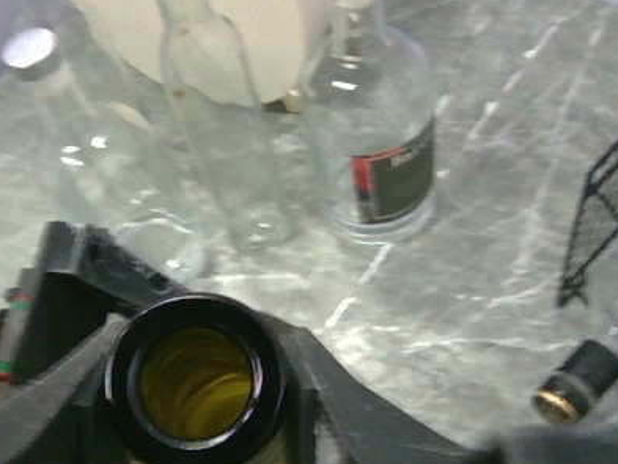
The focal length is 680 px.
Input: From the camera's point of view, which is nearer: the spot at pixel [10, 285] or the spot at pixel [57, 79]?
Output: spot at pixel [57, 79]
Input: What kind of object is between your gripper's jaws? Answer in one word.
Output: Bottle
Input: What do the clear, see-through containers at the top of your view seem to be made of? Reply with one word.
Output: Glass
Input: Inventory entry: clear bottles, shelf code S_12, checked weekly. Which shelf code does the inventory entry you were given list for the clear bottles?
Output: S_12
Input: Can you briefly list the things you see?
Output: Clear bottles, a dark-rimmed bottle, a black mesh object, a dark cylindrical object, a pale object
Input: Which is at less depth: the spot at pixel [312, 90] or the spot located at [581, 379]?
Output: spot located at [581, 379]
